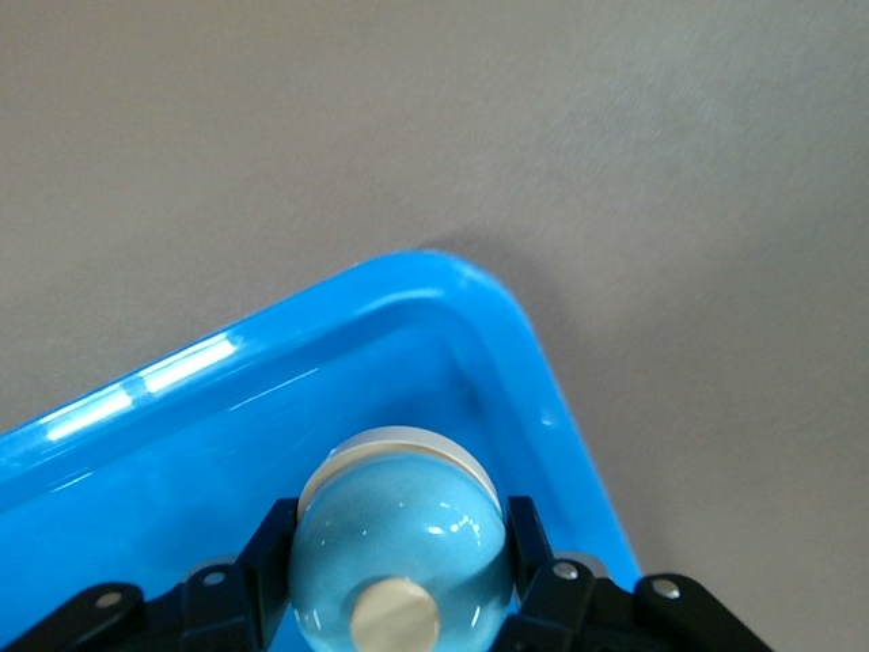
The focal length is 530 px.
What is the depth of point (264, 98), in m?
0.181
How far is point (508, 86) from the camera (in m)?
0.178
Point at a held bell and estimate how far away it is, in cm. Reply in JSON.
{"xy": [401, 522], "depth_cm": 11.7}
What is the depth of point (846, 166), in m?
0.178
